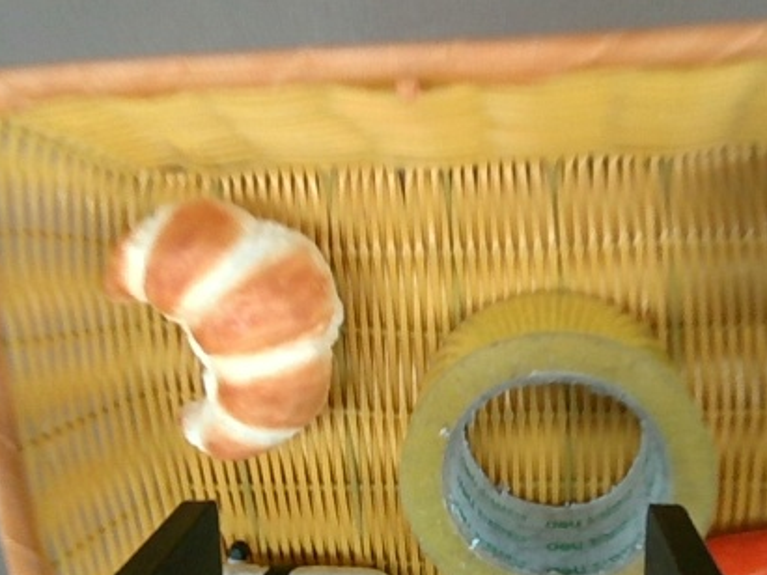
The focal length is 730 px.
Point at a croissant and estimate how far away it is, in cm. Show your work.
Pixel: (245, 284)
Endpoints: (177, 203), (298, 430)
Span in the image = √((298 - 177)² + (430 - 203)²) = 257 px
Real span ≈ 9.5 cm
Distance = focal length · real span / span in the image = 730 · 9.5 / 257 = 27.0 cm
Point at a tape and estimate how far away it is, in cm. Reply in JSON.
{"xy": [549, 562], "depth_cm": 27.4}
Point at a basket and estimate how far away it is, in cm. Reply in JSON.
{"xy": [611, 167], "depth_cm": 28.0}
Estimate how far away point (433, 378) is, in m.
0.258
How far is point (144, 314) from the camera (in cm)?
29.8
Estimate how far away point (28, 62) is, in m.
0.292
